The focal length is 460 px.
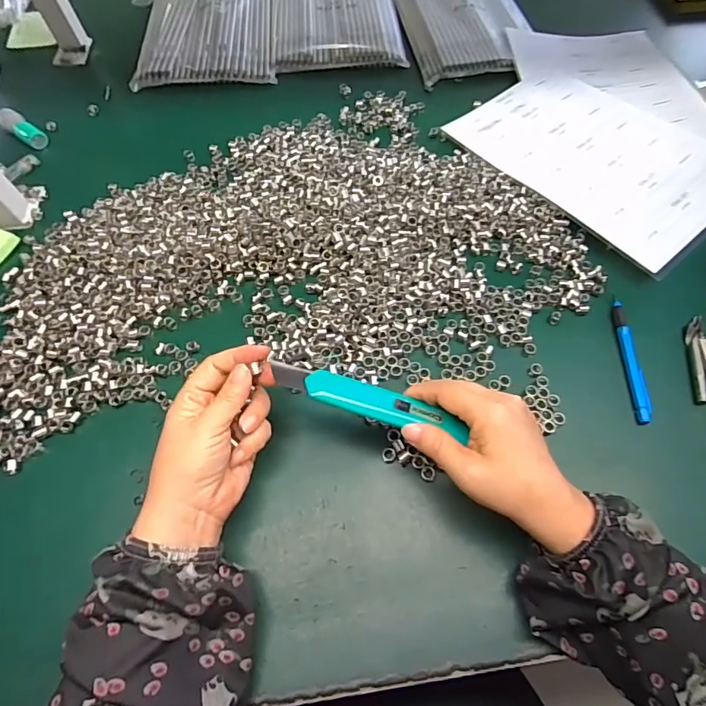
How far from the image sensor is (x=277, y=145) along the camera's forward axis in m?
0.551

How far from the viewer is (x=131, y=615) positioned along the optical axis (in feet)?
0.919

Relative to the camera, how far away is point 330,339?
417 millimetres

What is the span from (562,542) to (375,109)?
0.532m

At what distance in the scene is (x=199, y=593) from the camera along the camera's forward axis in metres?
0.297

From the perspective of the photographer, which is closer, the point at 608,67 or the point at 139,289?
the point at 139,289

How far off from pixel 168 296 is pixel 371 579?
30.8 centimetres

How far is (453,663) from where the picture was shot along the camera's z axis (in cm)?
31.5

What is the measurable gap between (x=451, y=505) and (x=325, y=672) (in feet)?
0.448

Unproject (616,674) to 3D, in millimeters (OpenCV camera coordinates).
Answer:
(168, 203, 292)

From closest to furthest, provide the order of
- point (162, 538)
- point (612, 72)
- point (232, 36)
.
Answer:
1. point (162, 538)
2. point (612, 72)
3. point (232, 36)

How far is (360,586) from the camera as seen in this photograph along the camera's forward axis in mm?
339

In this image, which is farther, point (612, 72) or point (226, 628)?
point (612, 72)

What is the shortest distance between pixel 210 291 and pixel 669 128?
56.3cm

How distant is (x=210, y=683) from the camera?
0.297 meters

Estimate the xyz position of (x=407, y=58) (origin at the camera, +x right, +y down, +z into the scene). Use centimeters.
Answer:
(7.9, -42.0, 62.6)

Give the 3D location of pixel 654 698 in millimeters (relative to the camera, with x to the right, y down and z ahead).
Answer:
(177, 201, 268)

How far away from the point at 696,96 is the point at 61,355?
0.776m

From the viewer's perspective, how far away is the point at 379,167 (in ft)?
1.648

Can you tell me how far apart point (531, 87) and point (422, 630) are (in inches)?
24.57

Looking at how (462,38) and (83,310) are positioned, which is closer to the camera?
(83,310)

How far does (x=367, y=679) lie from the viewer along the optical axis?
0.314 m

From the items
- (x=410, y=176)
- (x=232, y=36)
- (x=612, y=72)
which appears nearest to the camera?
(x=410, y=176)
